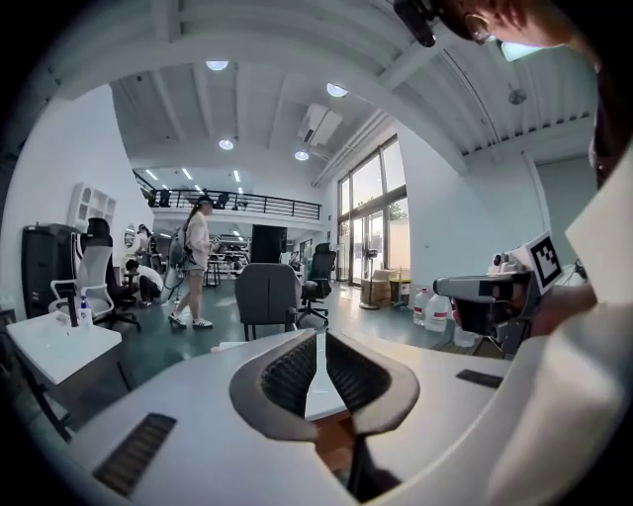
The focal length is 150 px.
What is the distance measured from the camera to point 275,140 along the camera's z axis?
509.5 cm

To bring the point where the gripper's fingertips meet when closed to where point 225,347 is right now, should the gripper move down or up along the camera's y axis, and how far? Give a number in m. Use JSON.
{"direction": "down", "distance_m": 0.329}

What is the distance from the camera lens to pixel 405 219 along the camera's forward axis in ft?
10.628

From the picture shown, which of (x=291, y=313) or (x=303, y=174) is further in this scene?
(x=303, y=174)

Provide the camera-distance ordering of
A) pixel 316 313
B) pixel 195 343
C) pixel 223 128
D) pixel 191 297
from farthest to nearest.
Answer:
pixel 223 128 → pixel 316 313 → pixel 191 297 → pixel 195 343

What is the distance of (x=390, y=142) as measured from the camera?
349.9 cm

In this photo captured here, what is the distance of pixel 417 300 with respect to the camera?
1859 millimetres

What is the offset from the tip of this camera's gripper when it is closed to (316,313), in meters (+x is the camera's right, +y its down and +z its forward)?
(-0.017, 0.755, 1.904)

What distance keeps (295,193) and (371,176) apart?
343.7 cm

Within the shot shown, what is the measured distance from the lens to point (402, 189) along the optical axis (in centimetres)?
319.1

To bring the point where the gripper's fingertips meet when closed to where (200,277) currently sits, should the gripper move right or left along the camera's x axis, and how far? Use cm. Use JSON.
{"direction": "left", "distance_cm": 135.9}

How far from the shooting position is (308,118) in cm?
365.9

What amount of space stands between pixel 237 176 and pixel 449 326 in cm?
785.6

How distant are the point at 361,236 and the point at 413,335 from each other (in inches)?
139.94

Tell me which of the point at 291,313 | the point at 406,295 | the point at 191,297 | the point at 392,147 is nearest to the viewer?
the point at 291,313

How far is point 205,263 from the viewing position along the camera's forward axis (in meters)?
1.477

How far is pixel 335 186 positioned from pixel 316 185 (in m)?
1.196

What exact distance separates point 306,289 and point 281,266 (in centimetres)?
121.1

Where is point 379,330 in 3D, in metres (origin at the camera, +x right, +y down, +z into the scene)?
(0.778, 0.943, 1.702)

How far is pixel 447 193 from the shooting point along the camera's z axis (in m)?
2.008

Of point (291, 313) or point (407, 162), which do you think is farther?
point (407, 162)

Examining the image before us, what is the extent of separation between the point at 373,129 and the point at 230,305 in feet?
18.374

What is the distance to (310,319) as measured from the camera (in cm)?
206.2

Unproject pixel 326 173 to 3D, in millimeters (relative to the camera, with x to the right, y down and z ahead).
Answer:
(390, -3489, 5832)

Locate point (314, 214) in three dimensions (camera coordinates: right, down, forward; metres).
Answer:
(-0.165, -1.898, 6.748)

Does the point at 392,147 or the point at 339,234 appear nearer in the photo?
the point at 392,147

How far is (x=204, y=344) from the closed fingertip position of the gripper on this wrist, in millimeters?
1681
